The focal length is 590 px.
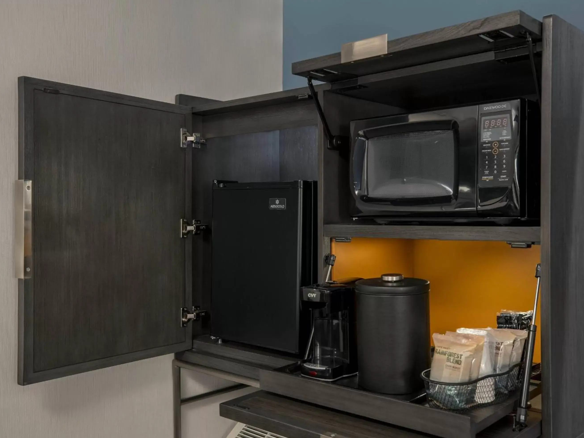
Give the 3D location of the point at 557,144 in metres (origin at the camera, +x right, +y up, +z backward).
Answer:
(0.59, 0.17, -1.32)

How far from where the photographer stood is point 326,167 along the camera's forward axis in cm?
176

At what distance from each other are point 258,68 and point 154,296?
48.8 inches

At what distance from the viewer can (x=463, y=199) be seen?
4.67ft

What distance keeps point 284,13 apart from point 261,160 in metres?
0.78

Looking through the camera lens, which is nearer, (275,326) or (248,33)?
(275,326)

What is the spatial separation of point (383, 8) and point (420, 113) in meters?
1.05

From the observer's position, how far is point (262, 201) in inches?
77.8

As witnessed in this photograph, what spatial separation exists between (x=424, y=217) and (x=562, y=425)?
573 mm

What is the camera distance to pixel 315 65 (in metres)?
1.59

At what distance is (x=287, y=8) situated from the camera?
2836mm

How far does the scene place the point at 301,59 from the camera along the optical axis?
2.74 metres

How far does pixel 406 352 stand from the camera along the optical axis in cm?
140

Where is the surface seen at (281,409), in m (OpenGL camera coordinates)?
(-0.03, -0.49, -1.51)

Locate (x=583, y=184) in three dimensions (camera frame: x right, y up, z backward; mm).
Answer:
(704, 84, -1436)

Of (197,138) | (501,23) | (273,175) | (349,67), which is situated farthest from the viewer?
(273,175)

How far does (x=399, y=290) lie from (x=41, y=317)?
108 cm

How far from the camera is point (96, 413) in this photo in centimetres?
211

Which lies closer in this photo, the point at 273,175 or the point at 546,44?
the point at 546,44

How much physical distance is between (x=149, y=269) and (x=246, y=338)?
42cm

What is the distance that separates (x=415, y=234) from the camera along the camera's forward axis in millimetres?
1526

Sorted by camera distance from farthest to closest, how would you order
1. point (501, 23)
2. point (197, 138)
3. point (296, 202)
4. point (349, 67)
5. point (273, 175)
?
point (273, 175)
point (197, 138)
point (296, 202)
point (349, 67)
point (501, 23)

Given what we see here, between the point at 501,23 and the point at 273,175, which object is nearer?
the point at 501,23
